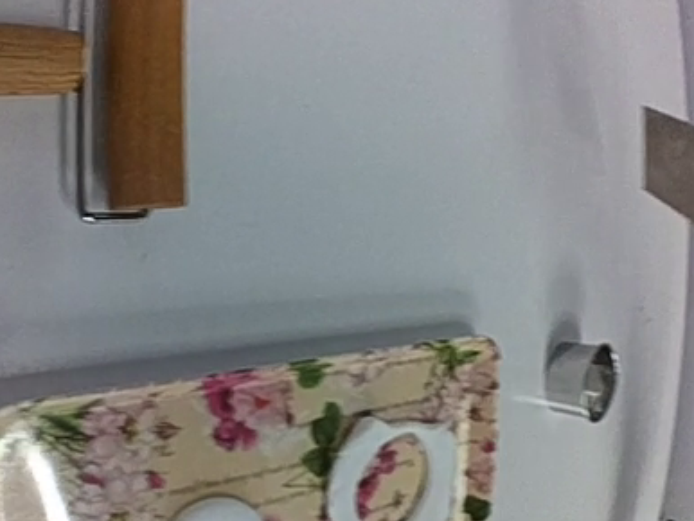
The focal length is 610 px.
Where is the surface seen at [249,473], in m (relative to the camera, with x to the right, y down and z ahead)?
(-0.043, 0.093, 0.255)

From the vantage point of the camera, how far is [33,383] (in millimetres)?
198

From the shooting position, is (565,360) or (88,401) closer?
(88,401)

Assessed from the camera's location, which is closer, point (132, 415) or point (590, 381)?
point (132, 415)

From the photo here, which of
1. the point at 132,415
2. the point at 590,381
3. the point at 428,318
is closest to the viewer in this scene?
the point at 132,415

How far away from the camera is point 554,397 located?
430 millimetres

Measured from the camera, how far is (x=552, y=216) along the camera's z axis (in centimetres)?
43.0

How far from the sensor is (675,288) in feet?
2.064

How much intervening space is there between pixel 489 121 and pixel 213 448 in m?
0.258

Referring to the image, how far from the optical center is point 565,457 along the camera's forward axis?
1.515 ft

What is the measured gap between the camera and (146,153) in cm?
20.2

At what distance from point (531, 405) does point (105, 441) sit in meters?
0.308

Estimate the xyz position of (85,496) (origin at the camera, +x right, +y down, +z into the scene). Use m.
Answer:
(-0.100, 0.089, 0.206)

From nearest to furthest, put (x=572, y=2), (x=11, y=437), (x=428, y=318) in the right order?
(x=11, y=437) < (x=428, y=318) < (x=572, y=2)

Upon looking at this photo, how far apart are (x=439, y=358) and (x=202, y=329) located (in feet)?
0.494

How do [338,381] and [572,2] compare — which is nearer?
[338,381]

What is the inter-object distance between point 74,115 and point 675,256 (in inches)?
24.80

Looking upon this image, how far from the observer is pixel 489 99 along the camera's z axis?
37.6cm

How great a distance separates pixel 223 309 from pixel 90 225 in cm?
6.8

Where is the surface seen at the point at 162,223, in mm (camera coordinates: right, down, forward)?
(-72, -15, 233)

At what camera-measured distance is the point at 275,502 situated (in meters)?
0.264

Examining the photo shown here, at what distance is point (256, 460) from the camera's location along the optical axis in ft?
0.847

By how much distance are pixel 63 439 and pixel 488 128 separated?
0.298 metres
